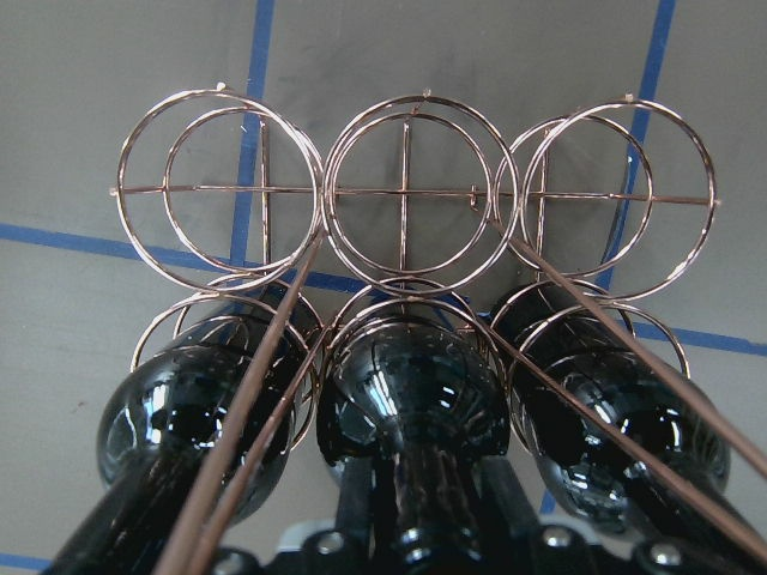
Prompt: What is the projected distance from the fingertips to the wine basket at (406,189) along the approach direction? Reply in plain English.
Response: Something like 20.0 centimetres.

Prompt: What vertical offset, in the gripper frame, lies between the wine basket at (406,189) and the gripper's approach axis? Reply in plain English.
Response: Approximately 10.2 centimetres up.

